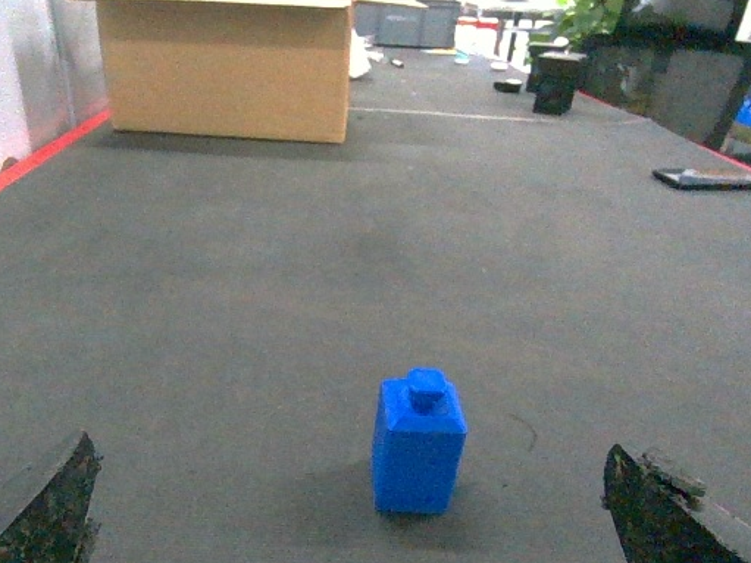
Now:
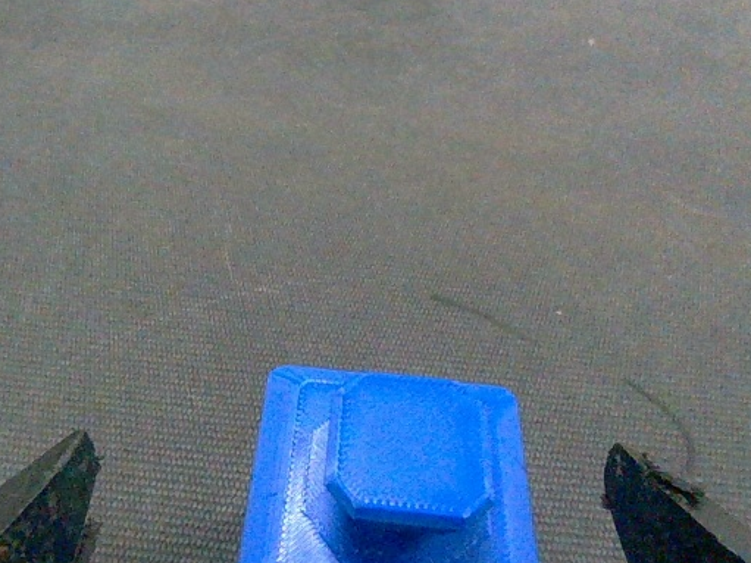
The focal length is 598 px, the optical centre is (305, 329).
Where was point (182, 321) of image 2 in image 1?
[315, 397]
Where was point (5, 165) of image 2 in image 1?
[205, 338]
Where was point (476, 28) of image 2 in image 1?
[422, 264]
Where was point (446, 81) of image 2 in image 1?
[411, 292]
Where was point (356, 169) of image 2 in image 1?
[376, 335]
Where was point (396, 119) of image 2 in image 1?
[390, 312]
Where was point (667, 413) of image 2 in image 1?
[524, 422]
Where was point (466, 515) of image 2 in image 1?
[445, 390]
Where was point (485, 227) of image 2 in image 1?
[441, 357]
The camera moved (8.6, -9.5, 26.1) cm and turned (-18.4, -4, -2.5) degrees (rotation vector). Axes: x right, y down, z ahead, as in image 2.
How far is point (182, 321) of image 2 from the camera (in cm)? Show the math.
In image 1: (315, 397)
Lens distortion: small
Corrected for the turn = (315, 397) rotated by (18.4, 4, 2.5) degrees = (359, 204)
Shift in x = 359 - 182 = 177 px
Pixels from centre = 359 - 305 = 54 px
Depth = (focal length * move right - pixels from centre * move ahead) / shift = (598 * 8.6 - 54 * 26.1) / 177 = (5142.8 - 1409.4) / 177 = 3733.4 / 177 = 21.1 cm
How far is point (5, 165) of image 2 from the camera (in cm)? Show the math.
In image 1: (205, 338)
Lens distortion: small
Corrected for the turn = (205, 338) rotated by (18.4, 4, 2.5) degrees = (248, 137)
Shift in x = 248 - 5 = 243 px
Pixels from centre = 248 - 305 = -57 px
Depth = (focal length * move right - pixels from centre * move ahead) / shift = (598 * 8.6 - (-57) * 26.1) / 243 = (5142.8 - (-1487.7)) / 243 = 6630.5 / 243 = 27.3 cm
